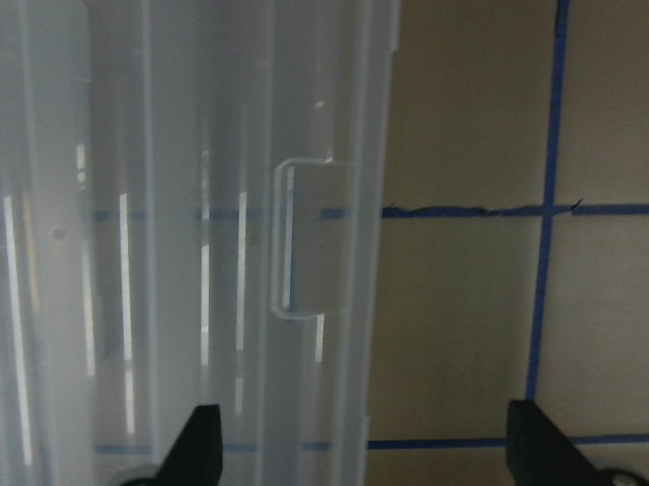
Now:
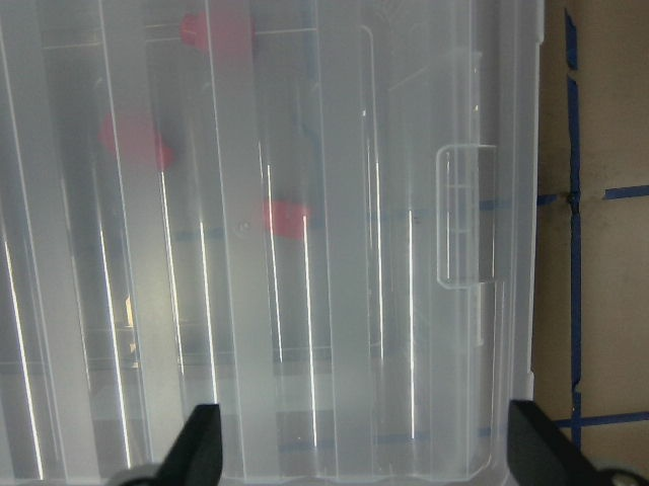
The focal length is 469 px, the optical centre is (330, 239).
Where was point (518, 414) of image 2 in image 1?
on the gripper
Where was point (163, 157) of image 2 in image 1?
out of view
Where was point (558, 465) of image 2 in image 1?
on the gripper
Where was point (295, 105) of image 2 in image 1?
out of view
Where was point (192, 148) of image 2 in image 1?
out of view
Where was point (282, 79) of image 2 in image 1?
out of view
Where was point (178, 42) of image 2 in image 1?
out of view
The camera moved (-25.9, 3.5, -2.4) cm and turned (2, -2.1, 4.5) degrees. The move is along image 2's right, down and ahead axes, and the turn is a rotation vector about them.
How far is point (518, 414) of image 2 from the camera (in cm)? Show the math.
In image 1: it moves with the camera, so can't triangulate
Estimated depth ≈ 13.7 cm
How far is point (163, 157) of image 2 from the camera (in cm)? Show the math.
In image 1: out of view, so can't triangulate
Estimated depth ≈ 36.3 cm
